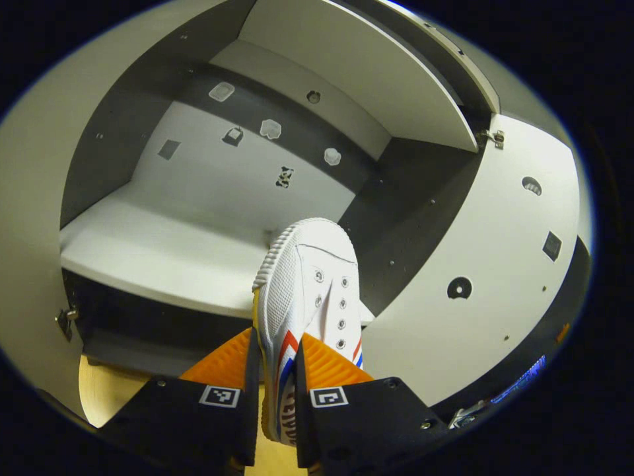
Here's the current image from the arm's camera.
From the look of it, pixel <216, 291> is 20 centimeters from the camera.
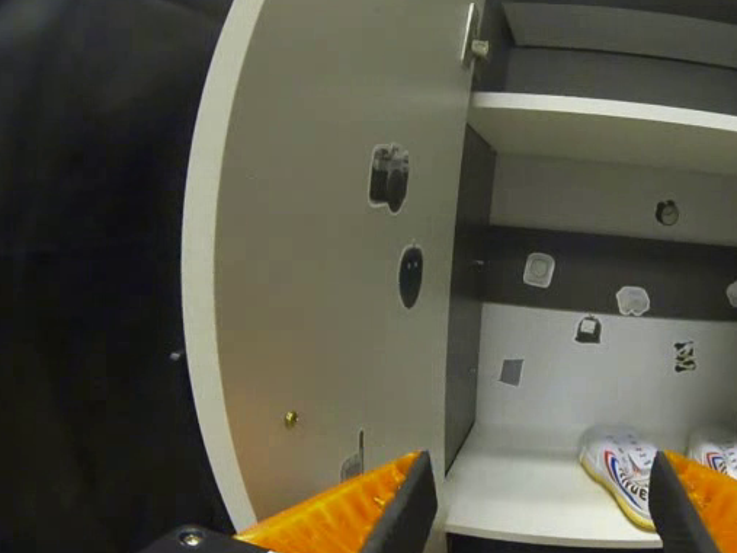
From the look of it, pixel <349, 284> is 20 centimeters from the camera.
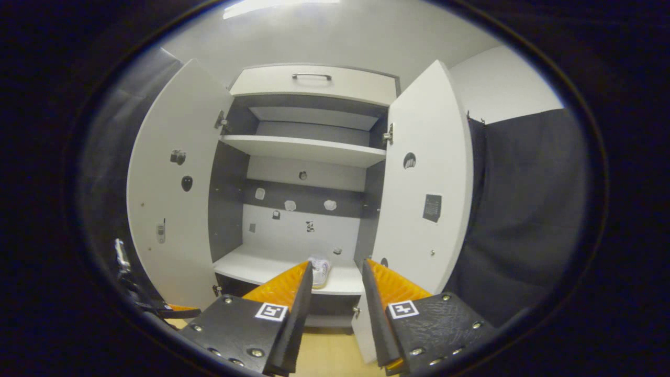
From the look of it, pixel <283, 172> is 68 centimeters from the camera.
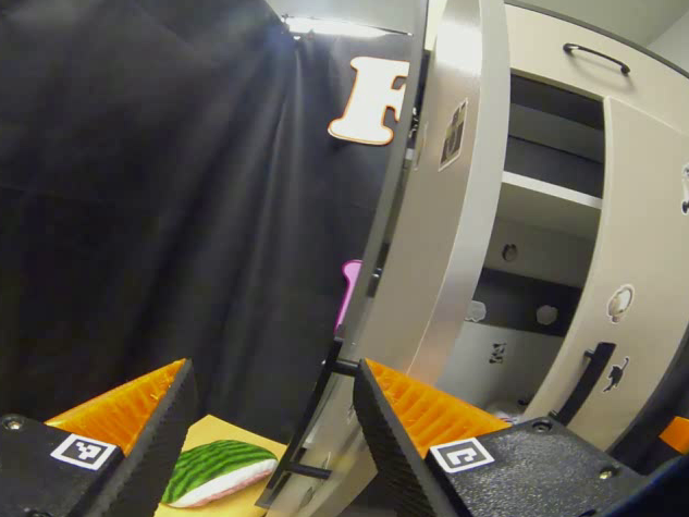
From the look of it, pixel <11, 106> is 23 centimeters from the camera.
